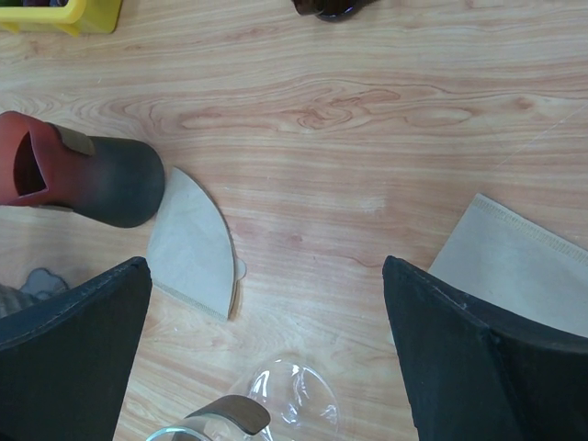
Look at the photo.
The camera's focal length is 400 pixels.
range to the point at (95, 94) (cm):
43.5
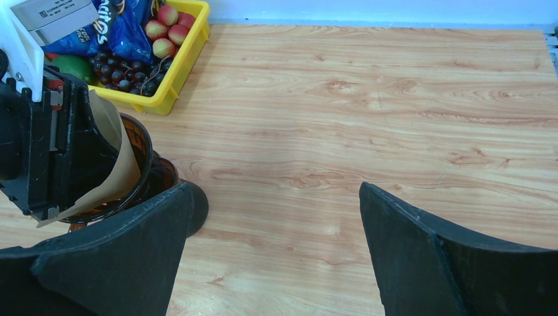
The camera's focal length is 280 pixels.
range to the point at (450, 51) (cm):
51.6
